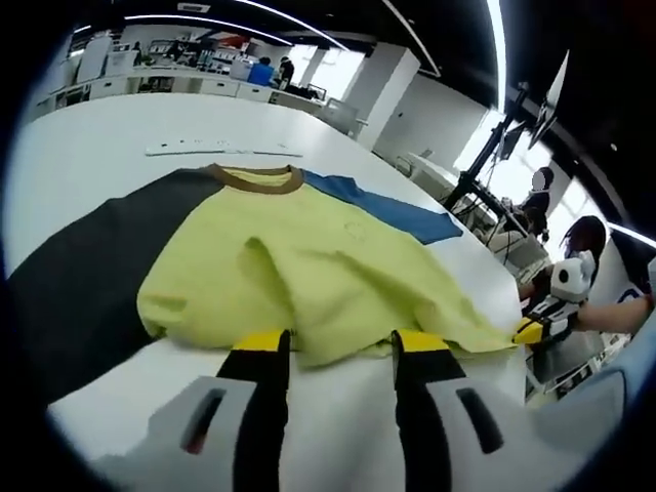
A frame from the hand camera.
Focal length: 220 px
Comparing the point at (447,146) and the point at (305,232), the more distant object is the point at (447,146).
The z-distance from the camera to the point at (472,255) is 42.9 cm.
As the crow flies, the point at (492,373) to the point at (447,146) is 478.7 cm.
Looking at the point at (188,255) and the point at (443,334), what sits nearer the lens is the point at (188,255).
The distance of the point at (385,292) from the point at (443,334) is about 6.8 cm.
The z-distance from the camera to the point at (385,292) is 18.3 cm.
